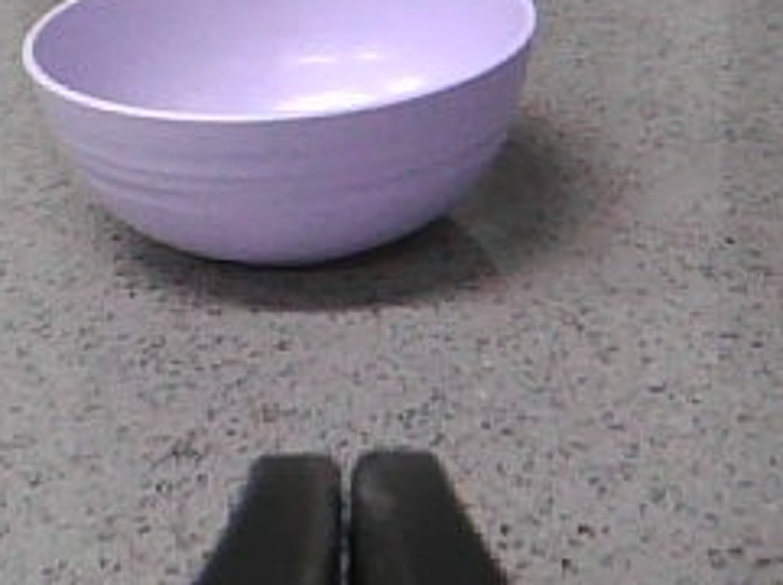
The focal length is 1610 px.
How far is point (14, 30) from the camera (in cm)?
60.9
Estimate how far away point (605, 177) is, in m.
0.457
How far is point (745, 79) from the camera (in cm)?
52.1
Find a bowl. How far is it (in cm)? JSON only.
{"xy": [326, 141], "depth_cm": 36.0}
